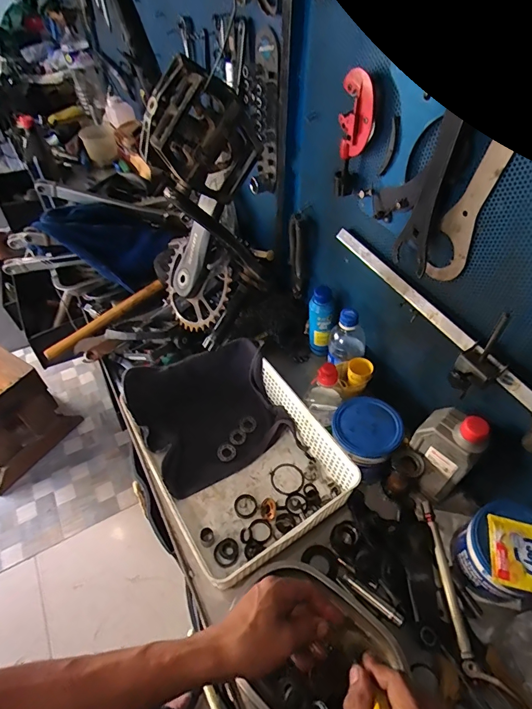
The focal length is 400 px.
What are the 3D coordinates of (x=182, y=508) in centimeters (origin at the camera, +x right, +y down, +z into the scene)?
(-12.4, 22.9, 59.2)

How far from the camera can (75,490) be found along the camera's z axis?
58.98 inches

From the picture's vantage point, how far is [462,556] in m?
0.521

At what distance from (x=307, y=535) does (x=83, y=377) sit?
1557 millimetres

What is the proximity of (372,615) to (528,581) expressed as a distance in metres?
0.185

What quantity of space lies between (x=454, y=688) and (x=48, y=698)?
42.8cm

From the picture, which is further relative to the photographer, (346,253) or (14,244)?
(14,244)

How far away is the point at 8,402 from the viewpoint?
1.329 m

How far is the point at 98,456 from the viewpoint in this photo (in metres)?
1.579

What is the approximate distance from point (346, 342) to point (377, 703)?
1.543 feet

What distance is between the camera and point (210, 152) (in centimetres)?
40.5

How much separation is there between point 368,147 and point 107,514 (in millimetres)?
1437

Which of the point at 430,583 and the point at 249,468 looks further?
the point at 249,468

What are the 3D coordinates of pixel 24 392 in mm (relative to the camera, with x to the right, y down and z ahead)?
(-846, 134, 1395)

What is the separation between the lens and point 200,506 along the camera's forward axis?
0.603m

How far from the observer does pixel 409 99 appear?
0.443 meters

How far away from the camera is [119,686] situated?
1.118 feet

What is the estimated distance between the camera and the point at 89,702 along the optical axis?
0.329 m

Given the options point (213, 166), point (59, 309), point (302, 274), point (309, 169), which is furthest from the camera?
point (59, 309)

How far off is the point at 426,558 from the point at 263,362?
380mm

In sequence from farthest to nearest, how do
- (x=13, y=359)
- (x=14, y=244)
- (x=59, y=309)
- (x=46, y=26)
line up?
1. (x=46, y=26)
2. (x=13, y=359)
3. (x=59, y=309)
4. (x=14, y=244)

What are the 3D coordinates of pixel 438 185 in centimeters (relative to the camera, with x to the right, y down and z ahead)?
(18.7, -18.4, 43.1)
